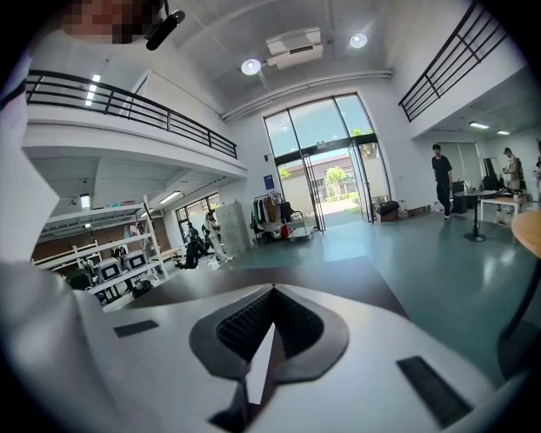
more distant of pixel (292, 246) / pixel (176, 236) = pixel (176, 236)
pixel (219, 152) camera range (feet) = 9.8
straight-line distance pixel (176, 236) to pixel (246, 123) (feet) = 17.9
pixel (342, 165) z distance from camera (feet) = 12.0
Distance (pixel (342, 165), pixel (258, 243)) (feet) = 12.0
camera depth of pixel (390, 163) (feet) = 9.3
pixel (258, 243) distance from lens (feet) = 13.4
